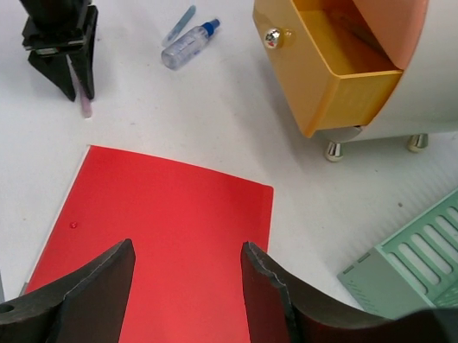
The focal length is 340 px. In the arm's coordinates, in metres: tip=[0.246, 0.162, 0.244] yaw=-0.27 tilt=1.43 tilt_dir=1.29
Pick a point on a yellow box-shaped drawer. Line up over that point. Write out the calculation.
Yellow box-shaped drawer: at (331, 34)
Where the gripper would land: (179, 341)
Offset right in the picture ≈ 0.181 m
Offset up in the picture ≈ 0.363 m
Picture right, in the arm's axes = (cos(yaw), sin(yaw)) = (cos(-0.27), sin(-0.27)) = (0.964, -0.267)
Picture up, in the arm's axes = (-sin(yaw), cos(yaw)) = (0.267, 0.964)
Move = offset right × picture right + offset up × picture up = 0.181 × (0.964, -0.267) + 0.363 × (0.267, 0.964) = (0.271, 0.302) m
Goal = tip + move = (0.246, 0.162) + (0.271, 0.302) = (0.517, 0.464) m
Length of the move = √(0.271² + 0.302²) = 0.406 m
Lined up already (within 0.02 m)? 0.406 ≥ 0.02, so no
